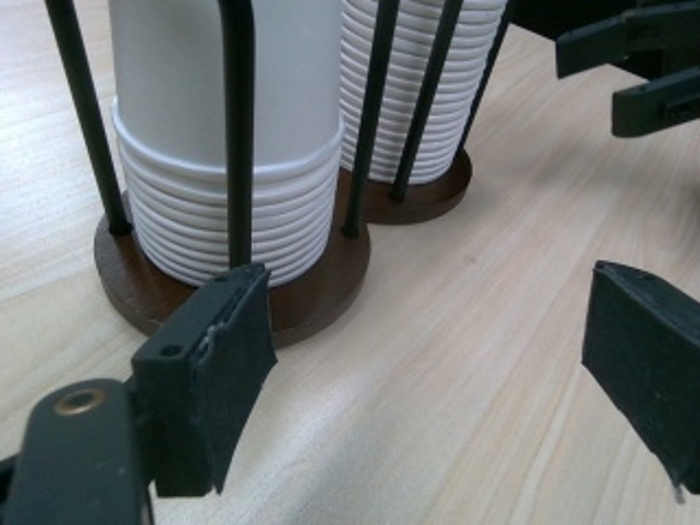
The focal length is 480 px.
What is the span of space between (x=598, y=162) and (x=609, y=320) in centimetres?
27.7

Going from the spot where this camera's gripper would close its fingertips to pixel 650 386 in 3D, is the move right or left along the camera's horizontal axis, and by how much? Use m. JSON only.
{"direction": "right", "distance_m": 0.032}

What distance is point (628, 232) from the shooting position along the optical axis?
0.265 metres

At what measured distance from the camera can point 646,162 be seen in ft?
1.089

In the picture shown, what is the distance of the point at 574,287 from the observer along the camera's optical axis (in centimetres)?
22.4

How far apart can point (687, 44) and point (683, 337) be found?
0.863 feet

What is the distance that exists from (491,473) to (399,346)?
5.5cm

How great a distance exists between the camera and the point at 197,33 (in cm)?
11.9

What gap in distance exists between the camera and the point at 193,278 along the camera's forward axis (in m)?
0.172

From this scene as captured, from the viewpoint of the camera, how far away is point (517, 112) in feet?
1.168

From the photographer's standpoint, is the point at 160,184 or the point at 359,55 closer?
the point at 160,184

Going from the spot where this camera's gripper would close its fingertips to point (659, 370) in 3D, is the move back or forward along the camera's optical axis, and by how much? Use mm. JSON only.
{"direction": "back", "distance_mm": 40}

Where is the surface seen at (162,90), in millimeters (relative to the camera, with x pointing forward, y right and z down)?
(129, -49, -46)

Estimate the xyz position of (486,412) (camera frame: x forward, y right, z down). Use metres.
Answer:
(0.169, 0.050, 0.054)

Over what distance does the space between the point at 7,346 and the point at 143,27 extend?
113mm

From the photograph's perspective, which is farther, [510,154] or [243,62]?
[510,154]

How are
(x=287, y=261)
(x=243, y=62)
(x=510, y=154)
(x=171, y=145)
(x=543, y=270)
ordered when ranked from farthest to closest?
(x=510, y=154) > (x=543, y=270) > (x=287, y=261) > (x=171, y=145) > (x=243, y=62)

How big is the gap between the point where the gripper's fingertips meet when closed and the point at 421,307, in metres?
0.089

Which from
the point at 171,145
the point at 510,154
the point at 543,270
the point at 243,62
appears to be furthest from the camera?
the point at 510,154

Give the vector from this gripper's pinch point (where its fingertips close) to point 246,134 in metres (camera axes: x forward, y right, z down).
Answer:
(0.001, -0.042, -0.038)

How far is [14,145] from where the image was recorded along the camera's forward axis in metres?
0.236

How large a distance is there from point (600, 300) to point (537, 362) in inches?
4.21

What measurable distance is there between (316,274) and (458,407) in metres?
0.074

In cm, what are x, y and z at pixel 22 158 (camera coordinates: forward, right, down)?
(23.0, -15.1, -4.8)

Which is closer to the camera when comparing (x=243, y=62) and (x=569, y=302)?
(x=243, y=62)

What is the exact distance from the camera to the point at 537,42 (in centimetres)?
49.2

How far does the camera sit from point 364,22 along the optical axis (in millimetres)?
196
